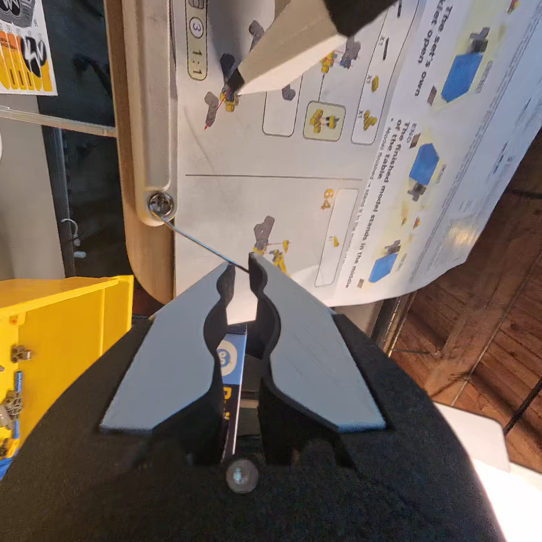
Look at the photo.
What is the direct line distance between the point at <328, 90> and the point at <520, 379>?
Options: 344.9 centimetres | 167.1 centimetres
344.9 centimetres
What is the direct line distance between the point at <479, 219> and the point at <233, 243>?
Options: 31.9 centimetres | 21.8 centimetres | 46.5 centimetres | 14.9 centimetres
31.9 centimetres
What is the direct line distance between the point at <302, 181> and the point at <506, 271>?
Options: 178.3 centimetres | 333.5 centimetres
333.5 centimetres
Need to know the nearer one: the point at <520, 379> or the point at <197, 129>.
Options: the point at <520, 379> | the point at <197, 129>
the point at <197, 129>
